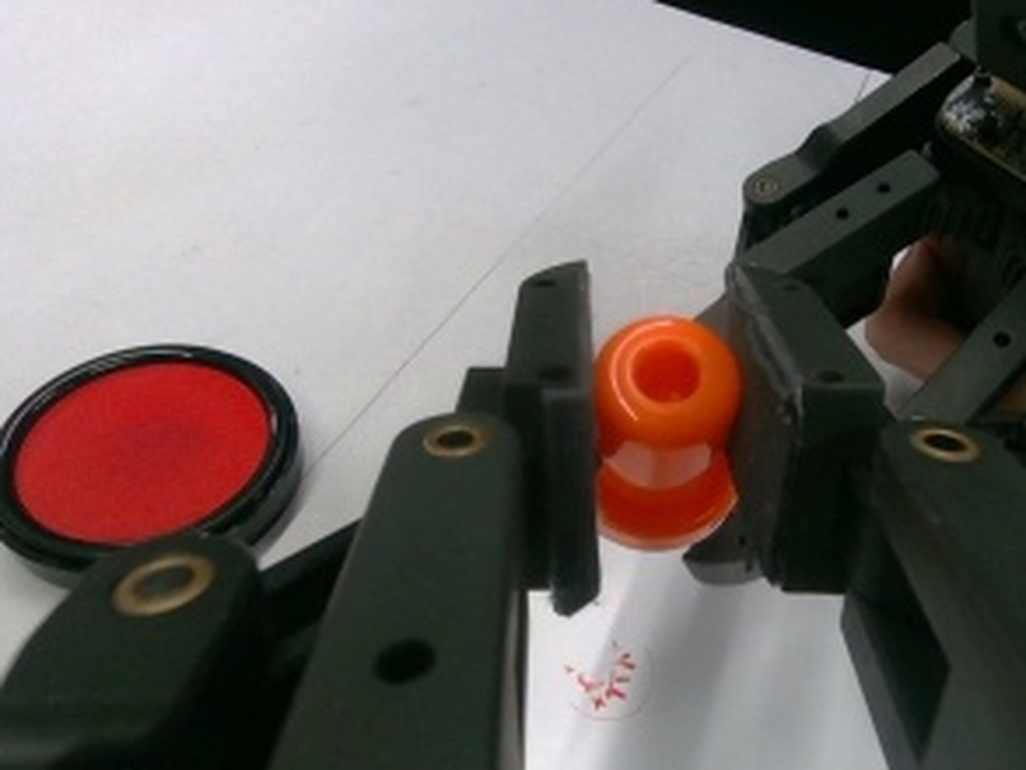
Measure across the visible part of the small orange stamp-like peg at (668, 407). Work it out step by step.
Actual size: about 3.1 cm
Edges: (668, 320), (668, 547)
Size in pixels = 547 - 320 = 227 px
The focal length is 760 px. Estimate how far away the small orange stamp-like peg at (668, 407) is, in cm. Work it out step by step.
Distance from the camera = focal length * actual size / size in pixels = 760 * 3.1 / 227 = 10.4 cm
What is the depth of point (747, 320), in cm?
9.7
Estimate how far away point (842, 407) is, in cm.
7.8
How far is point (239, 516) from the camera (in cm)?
17.6
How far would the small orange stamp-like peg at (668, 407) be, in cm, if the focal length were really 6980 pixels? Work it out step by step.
Distance from the camera = focal length * actual size / size in pixels = 6980 * 3.1 / 227 = 95.3 cm
